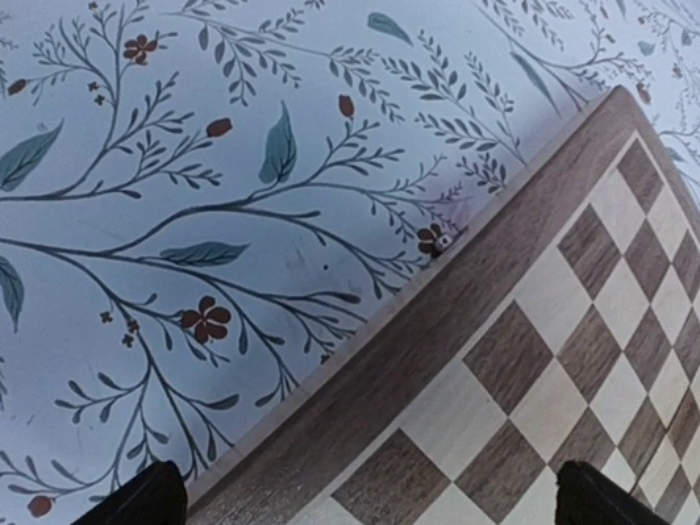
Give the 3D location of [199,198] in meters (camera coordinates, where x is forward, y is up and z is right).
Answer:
(0.148, 0.022, -0.052)

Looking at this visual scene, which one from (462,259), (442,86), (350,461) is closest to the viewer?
(350,461)

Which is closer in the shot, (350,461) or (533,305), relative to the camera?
(350,461)

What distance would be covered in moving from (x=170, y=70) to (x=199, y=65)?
0.037 ft

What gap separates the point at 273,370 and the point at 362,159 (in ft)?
0.277

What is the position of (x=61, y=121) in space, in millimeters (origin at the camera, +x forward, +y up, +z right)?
(135, 51, -105)

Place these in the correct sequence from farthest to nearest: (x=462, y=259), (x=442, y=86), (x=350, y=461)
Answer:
(x=442, y=86)
(x=462, y=259)
(x=350, y=461)

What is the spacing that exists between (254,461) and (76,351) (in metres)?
0.070

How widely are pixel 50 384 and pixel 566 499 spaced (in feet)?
0.513

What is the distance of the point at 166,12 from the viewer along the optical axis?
15.1 centimetres

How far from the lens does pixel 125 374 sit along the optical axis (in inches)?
5.26

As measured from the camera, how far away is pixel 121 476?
12.8cm

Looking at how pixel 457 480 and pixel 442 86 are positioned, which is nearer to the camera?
pixel 457 480

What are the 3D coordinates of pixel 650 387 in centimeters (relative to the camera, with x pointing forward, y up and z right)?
(17.2, -5.9, 14.1)

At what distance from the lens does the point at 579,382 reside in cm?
15.8

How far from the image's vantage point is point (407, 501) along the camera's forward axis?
5.16 inches

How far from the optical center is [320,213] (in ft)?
0.528

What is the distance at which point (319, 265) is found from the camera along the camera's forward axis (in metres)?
0.158

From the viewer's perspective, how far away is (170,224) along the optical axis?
5.68 inches

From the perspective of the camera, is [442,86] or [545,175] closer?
[545,175]

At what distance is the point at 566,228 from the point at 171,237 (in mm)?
148

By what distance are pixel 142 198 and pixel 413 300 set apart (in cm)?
9.8

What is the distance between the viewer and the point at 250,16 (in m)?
0.162
